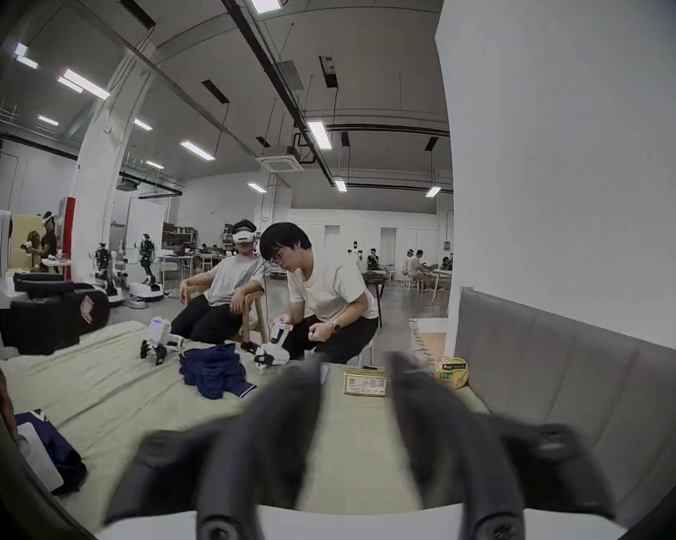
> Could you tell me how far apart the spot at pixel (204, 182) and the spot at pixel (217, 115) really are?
3.99 metres
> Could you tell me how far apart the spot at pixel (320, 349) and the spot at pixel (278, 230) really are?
0.62 metres
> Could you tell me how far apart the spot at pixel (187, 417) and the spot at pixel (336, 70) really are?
6.22 metres
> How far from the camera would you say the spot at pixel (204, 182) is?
8.88 metres
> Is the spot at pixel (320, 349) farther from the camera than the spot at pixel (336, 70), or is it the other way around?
the spot at pixel (336, 70)
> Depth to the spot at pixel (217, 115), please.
5.64 metres
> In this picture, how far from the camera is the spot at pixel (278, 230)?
1.08 metres
